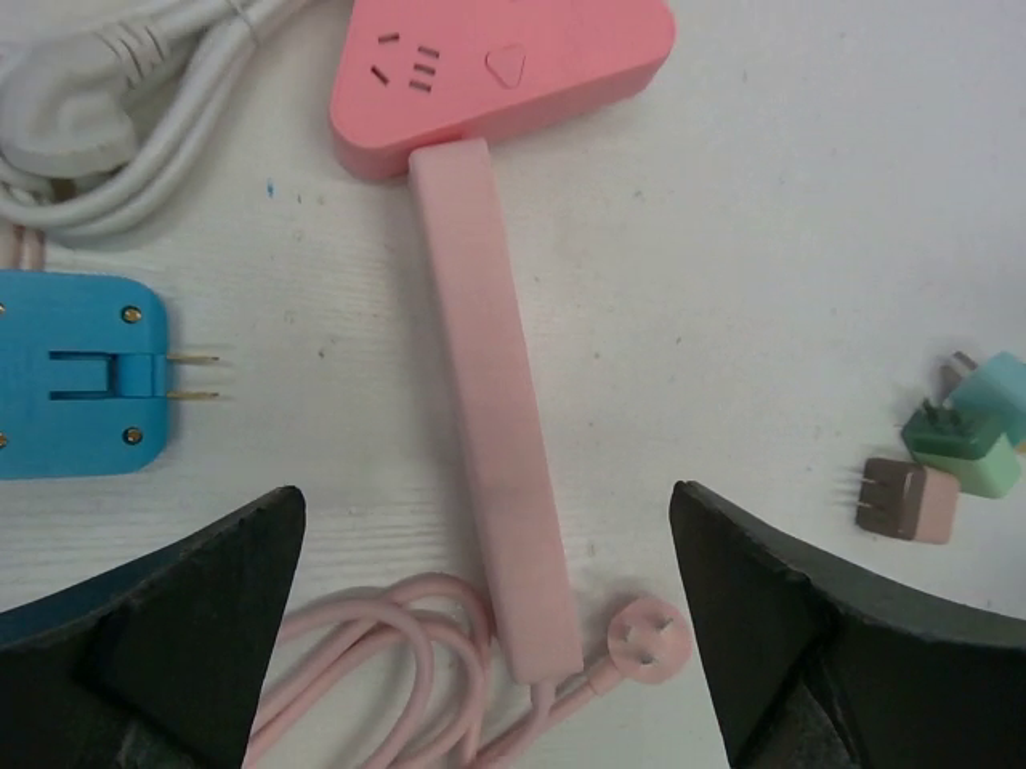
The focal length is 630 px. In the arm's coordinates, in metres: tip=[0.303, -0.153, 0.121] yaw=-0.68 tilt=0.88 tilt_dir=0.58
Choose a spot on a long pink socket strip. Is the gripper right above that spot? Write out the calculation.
Long pink socket strip: at (489, 417)
Where the gripper would land: (405, 447)
Offset right in the picture ≈ 0.024 m
Offset up in the picture ≈ 0.014 m
Picture right, in the arm's axes = (cos(yaw), sin(yaw)) = (cos(-0.68), sin(-0.68)) = (0.778, -0.629)
Picture up, in the arm's axes = (-sin(yaw), cos(yaw)) = (0.629, 0.778)
Move = offset right × picture right + offset up × picture up = 0.024 × (0.778, -0.629) + 0.014 × (0.629, 0.778) = (0.027, -0.004) m
Goal = tip + move = (0.303, -0.153) + (0.027, -0.004) = (0.330, -0.157) m
Distance to move = √(0.027² + (-0.004)²) = 0.027 m
Lined up (within 0.02 m)? 0.027 ≥ 0.02, so no
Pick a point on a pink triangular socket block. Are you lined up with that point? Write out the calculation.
Pink triangular socket block: at (496, 66)
Where the gripper would land: (405, 447)
Offset right in the picture ≈ 0.024 m
Offset up in the picture ≈ 0.138 m
Picture right, in the arm's axes = (cos(yaw), sin(yaw)) = (cos(-0.68), sin(-0.68)) = (0.778, -0.629)
Picture up, in the arm's axes = (-sin(yaw), cos(yaw)) = (0.629, 0.778)
Move = offset right × picture right + offset up × picture up = 0.024 × (0.778, -0.629) + 0.138 × (0.629, 0.778) = (0.105, 0.092) m
Goal = tip + move = (0.303, -0.153) + (0.105, 0.092) = (0.408, -0.061) m
Distance to move = √(0.105² + 0.092²) = 0.140 m
Lined up (within 0.02 m)? 0.140 ≥ 0.02, so no
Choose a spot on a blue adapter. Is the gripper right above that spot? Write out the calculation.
Blue adapter: at (80, 377)
Where the gripper would land: (405, 447)
Offset right in the picture ≈ -0.106 m
Offset up in the picture ≈ 0.028 m
Picture right, in the arm's axes = (cos(yaw), sin(yaw)) = (cos(-0.68), sin(-0.68)) = (0.778, -0.629)
Picture up, in the arm's axes = (-sin(yaw), cos(yaw)) = (0.629, 0.778)
Move = offset right × picture right + offset up × picture up = -0.106 × (0.778, -0.629) + 0.028 × (0.629, 0.778) = (-0.065, 0.088) m
Goal = tip + move = (0.303, -0.153) + (-0.065, 0.088) = (0.238, -0.065) m
Distance to move = √((-0.065)² + 0.088²) = 0.109 m
Lined up (within 0.02 m)? 0.109 ≥ 0.02, so no
